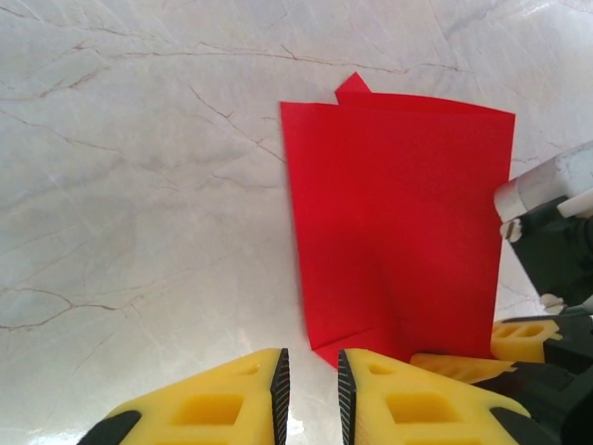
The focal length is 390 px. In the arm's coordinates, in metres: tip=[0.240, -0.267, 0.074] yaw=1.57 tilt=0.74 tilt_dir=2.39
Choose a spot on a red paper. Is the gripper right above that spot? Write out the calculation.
Red paper: at (372, 167)
Going straight down, the gripper lands at: (228, 326)
Error right in the image: about 0.058 m
Error up in the image: about 0.061 m
Image right, in the arm's axes = (cos(yaw), sin(yaw)) = (cos(1.57), sin(1.57)) = (0.001, 1.000)
Image up, in the arm's axes = (-sin(yaw), cos(yaw)) = (-1.000, 0.001)
Move = error right * image right + error up * image up = 0.058 * (0.001, 1.000) + 0.061 * (-1.000, 0.001) = (-0.061, 0.058) m
Goal = tip + move = (0.240, -0.267) + (-0.061, 0.058) = (0.179, -0.209) m
Distance to move = sqrt((-0.061)^2 + 0.058^2) = 0.084 m
Lined up (within 0.02 m)? 0.084 >= 0.02, so no
